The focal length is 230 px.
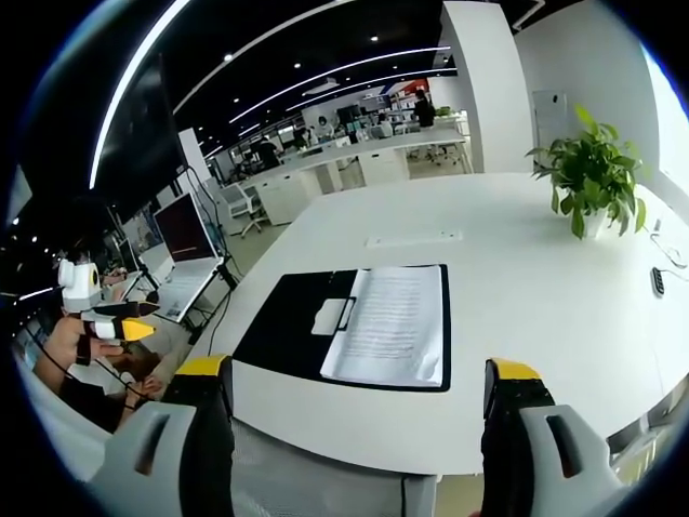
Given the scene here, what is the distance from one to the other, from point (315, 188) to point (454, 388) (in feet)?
9.831

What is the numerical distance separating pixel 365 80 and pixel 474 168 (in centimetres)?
428.9

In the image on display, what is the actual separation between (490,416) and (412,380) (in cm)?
29.0

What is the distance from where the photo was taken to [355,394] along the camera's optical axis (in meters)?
0.336

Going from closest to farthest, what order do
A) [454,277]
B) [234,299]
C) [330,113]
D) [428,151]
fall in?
[454,277], [234,299], [428,151], [330,113]

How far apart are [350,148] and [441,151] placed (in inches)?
87.92

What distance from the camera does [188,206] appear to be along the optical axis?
56.2 cm

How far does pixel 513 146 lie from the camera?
197.0cm

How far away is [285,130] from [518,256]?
6027 millimetres

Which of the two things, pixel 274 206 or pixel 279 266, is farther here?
pixel 274 206

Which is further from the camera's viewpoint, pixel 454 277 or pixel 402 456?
pixel 454 277

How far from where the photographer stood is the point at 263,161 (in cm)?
455.1

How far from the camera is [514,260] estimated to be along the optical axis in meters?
0.453

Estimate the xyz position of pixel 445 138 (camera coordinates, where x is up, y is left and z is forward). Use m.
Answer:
(1.328, -1.091, 2.090)

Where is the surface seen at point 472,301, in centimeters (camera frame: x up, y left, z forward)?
(-8.7, -26.1, 41.1)

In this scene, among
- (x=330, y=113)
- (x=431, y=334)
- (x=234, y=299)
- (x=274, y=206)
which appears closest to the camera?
(x=431, y=334)

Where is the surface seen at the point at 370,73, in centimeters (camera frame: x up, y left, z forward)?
(495.0, -62.0, 456.1)

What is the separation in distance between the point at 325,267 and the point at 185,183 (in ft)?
13.867

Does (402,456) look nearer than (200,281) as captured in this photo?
Yes

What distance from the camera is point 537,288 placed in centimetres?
36.2

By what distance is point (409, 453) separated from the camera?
22.4 cm

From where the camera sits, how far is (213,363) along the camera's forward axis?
8.5 cm

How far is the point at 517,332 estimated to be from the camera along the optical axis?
0.311m
